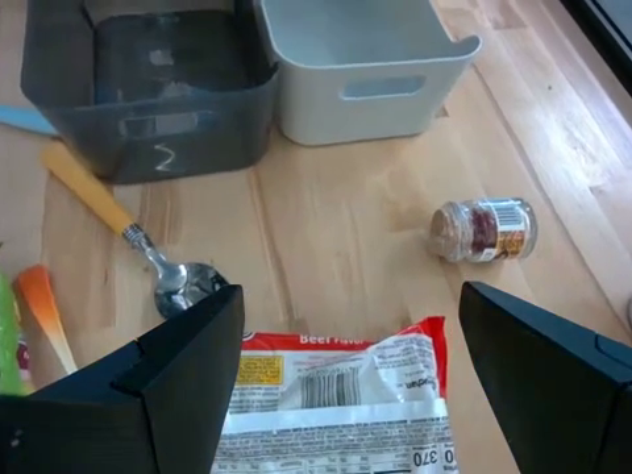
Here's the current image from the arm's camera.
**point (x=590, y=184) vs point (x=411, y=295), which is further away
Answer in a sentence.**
The farther one is point (x=590, y=184).

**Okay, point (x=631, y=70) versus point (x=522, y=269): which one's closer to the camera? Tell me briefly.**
Should be point (x=522, y=269).

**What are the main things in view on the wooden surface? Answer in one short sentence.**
There are two bins, a spoon, a small jar, a plastic packet, and parts of a few other objects at the edges.

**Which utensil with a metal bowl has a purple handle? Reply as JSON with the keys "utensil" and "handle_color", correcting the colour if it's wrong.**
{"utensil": "spoon", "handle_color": "yellow-orange"}

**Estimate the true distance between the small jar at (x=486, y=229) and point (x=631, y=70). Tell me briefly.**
Straight line: 26.7 cm.

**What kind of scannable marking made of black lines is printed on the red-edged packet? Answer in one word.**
Barcode

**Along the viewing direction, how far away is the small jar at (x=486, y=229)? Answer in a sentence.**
It's roughly 26.3 cm from the lens.

